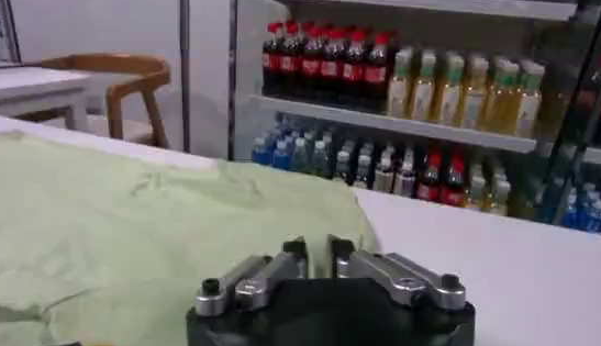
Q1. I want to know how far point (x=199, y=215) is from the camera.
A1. Point (x=199, y=215) sits about 364 millimeters away.

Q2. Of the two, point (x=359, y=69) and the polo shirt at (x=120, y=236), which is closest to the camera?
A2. The polo shirt at (x=120, y=236) is closest.

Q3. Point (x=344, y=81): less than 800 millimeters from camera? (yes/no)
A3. No.

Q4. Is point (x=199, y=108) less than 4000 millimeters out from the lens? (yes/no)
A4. Yes.

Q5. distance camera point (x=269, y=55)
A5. Looks like 1190 millimeters.

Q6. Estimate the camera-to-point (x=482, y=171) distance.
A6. Estimated at 1205 millimeters.

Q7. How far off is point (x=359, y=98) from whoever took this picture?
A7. Its depth is about 1172 millimeters.

